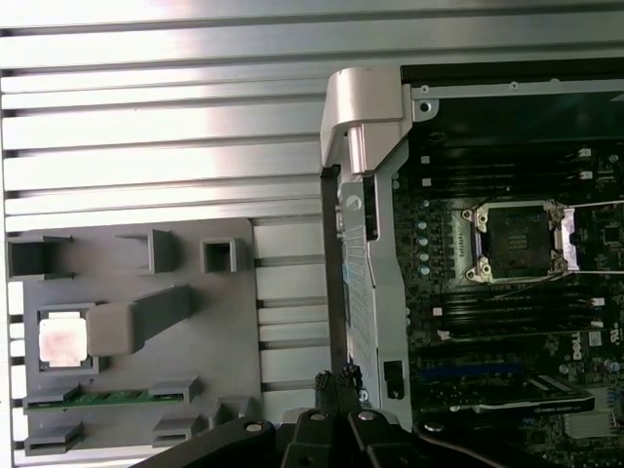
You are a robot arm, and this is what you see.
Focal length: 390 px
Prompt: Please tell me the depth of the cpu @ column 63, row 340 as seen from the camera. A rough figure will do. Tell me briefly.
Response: Roughly 35 centimeters.

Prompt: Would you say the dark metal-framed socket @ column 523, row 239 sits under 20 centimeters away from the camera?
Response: No.

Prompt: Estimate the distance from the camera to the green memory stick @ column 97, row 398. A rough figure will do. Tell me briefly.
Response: Close to 34 centimeters.

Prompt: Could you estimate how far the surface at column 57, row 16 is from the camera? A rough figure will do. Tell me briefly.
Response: Close to 37 centimeters.

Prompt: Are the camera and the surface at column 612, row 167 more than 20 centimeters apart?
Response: Yes.

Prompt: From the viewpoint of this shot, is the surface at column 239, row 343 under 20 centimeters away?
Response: No.

